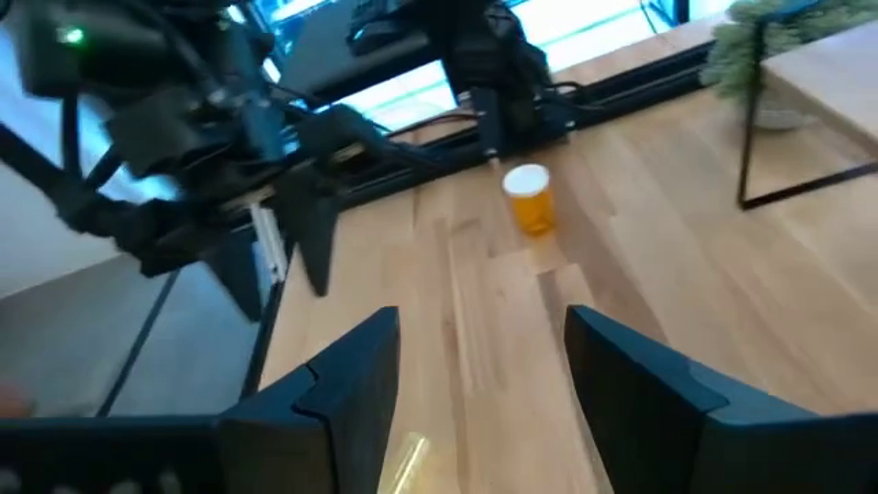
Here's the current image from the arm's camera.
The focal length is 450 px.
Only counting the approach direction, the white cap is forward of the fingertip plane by 35.3 cm.
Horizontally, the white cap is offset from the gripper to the right.
